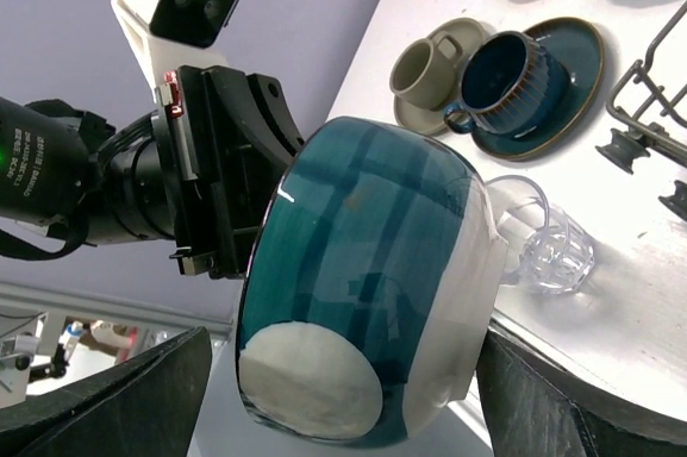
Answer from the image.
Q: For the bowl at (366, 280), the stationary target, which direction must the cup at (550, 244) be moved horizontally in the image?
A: left
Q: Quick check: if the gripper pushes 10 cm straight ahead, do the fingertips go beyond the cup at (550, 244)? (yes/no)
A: no
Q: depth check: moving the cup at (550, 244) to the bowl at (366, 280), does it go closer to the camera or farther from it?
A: closer
